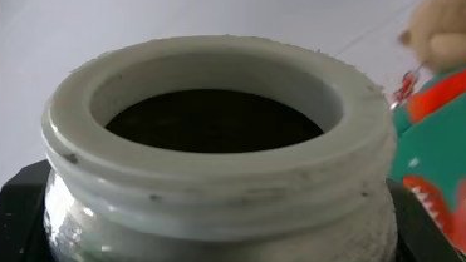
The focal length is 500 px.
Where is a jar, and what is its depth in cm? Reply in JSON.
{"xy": [155, 227], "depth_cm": 5.7}
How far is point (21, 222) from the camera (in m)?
0.069
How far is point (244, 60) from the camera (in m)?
0.071
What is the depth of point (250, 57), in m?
0.070
